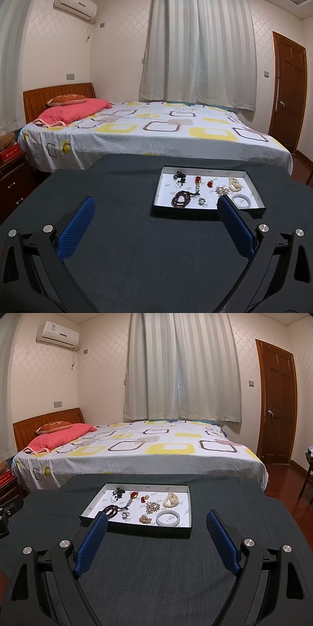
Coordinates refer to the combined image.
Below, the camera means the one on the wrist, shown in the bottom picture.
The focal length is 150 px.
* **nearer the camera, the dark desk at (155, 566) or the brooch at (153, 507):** The dark desk
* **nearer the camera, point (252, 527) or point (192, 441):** Point (252, 527)
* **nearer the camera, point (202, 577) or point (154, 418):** Point (202, 577)
